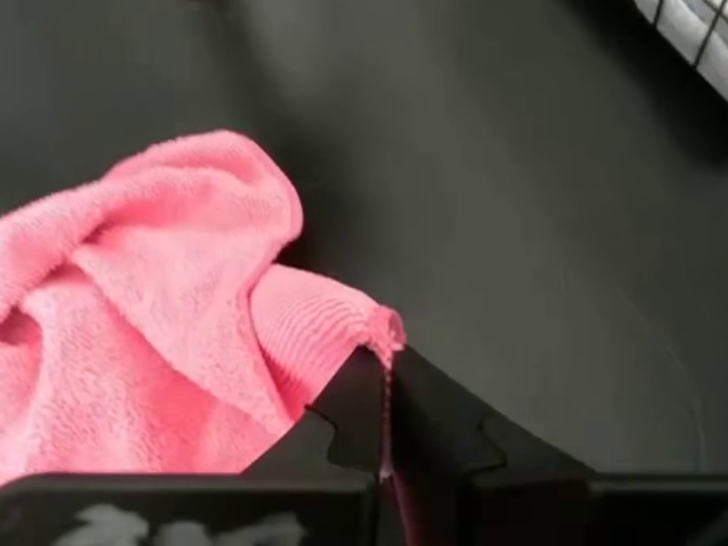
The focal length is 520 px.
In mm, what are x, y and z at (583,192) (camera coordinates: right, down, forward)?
(98, -36, 241)

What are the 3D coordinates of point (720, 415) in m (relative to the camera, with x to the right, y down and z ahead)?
(0.134, 0.054, 0.203)

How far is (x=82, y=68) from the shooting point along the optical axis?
0.989 feet

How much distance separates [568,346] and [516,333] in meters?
0.021

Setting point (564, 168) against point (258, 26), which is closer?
point (564, 168)

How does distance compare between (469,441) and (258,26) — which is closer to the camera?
(469,441)

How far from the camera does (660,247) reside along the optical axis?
0.229 meters

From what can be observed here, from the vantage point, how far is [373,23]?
0.950 feet

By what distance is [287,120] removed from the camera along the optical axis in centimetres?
27.2

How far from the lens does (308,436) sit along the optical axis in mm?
65

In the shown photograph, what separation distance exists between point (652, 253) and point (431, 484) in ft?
0.641

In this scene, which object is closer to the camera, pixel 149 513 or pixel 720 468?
pixel 149 513

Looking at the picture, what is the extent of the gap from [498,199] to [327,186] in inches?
3.20

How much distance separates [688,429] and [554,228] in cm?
9.4

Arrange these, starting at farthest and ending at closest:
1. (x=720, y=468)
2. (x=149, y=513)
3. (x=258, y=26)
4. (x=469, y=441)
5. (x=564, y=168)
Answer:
(x=258, y=26)
(x=564, y=168)
(x=720, y=468)
(x=469, y=441)
(x=149, y=513)

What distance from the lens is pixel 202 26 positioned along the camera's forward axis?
30.2cm

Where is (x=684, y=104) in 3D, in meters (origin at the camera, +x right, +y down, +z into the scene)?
(0.149, -0.079, 0.252)

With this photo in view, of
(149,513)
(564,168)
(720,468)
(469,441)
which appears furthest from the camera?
(564,168)

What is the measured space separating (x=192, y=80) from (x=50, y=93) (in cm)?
9.1

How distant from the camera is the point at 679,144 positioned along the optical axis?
9.64 inches

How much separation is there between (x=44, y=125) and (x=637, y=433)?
336 millimetres

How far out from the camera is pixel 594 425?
0.674ft

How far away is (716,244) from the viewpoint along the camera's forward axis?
0.227 meters
